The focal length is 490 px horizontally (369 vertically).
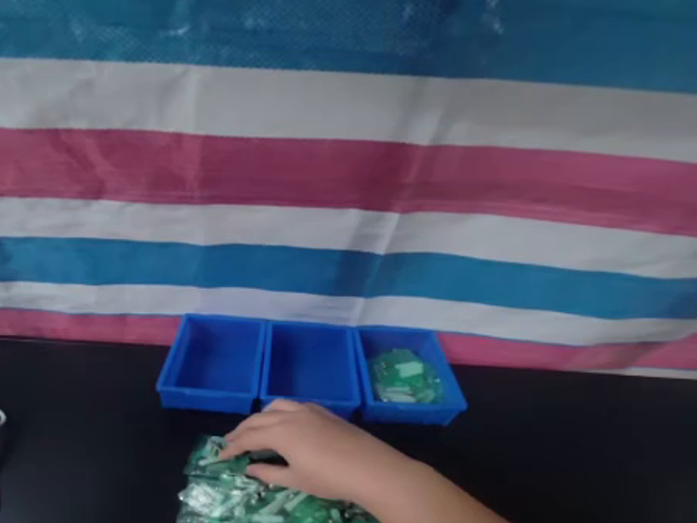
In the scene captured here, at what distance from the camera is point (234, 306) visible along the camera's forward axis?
20.81 inches

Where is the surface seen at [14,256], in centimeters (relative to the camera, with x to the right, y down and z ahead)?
(-32.3, -1.1, 43.4)

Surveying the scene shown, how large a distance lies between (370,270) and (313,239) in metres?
0.080

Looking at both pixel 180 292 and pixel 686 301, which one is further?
pixel 686 301

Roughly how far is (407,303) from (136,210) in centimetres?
30.5

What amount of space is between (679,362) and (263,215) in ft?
2.087

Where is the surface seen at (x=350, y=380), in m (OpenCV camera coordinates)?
(0.003, 0.157, 0.479)

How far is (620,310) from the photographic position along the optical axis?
57.5 centimetres

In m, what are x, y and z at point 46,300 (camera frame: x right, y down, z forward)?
(-0.331, 0.052, 0.486)

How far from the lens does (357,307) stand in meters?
0.545

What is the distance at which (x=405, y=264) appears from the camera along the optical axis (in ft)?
1.680

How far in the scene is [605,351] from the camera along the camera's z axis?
644 millimetres

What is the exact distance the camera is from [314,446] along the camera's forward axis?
0.335m

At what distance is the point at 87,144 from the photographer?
14.23 inches

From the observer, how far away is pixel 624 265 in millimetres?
524

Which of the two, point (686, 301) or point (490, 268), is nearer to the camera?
point (490, 268)

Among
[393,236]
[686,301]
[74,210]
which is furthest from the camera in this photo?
[686,301]

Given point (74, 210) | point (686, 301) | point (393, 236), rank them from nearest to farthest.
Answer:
1. point (74, 210)
2. point (393, 236)
3. point (686, 301)

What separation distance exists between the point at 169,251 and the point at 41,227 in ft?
0.384

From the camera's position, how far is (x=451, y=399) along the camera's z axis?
49.5 cm

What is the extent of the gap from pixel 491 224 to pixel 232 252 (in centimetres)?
24.2

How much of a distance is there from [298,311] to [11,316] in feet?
1.111

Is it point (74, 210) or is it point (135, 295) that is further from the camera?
point (135, 295)
